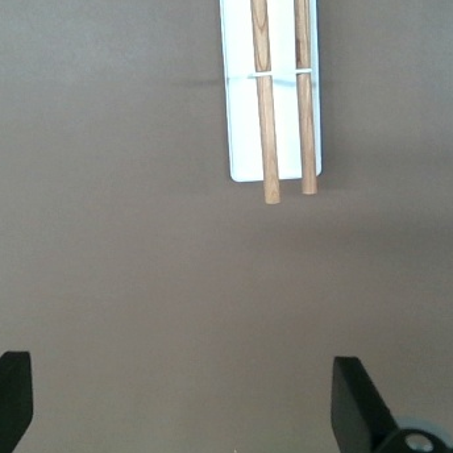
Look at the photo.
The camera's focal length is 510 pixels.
What is the Euclidean distance from the gripper fingertips to the rack at (245, 128)? Use a full sentence.

The separation between the fingertips and the rack at (245, 128) measures 437 mm.

